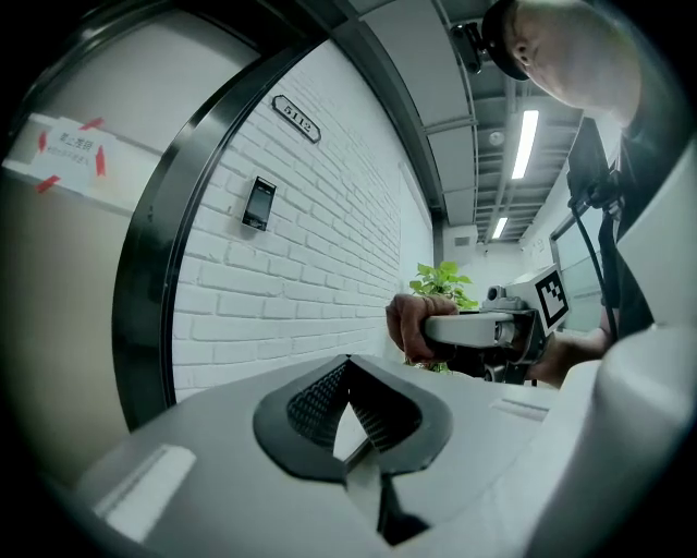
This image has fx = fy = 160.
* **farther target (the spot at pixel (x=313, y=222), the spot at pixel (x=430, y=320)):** spot at pixel (x=313, y=222)
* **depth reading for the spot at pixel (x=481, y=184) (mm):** 2486
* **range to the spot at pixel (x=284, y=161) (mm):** 491
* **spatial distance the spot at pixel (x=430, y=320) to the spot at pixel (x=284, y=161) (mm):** 646
